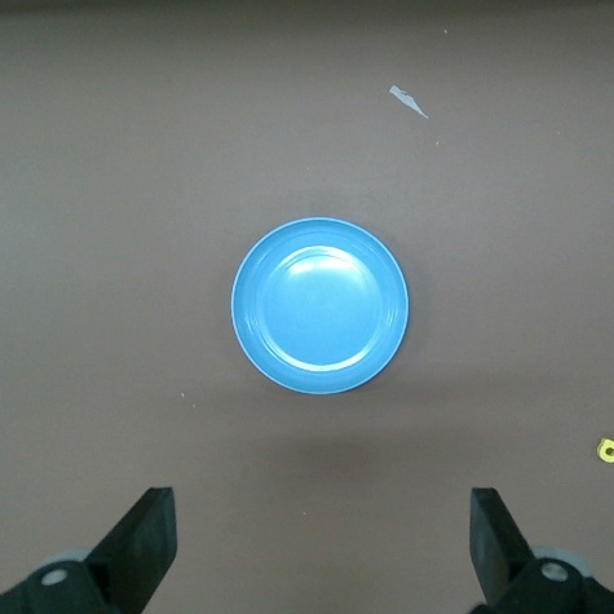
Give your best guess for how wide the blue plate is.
The breadth of the blue plate is about 19.8 cm.
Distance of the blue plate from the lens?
In camera coordinates, the blue plate has a depth of 57.7 cm.
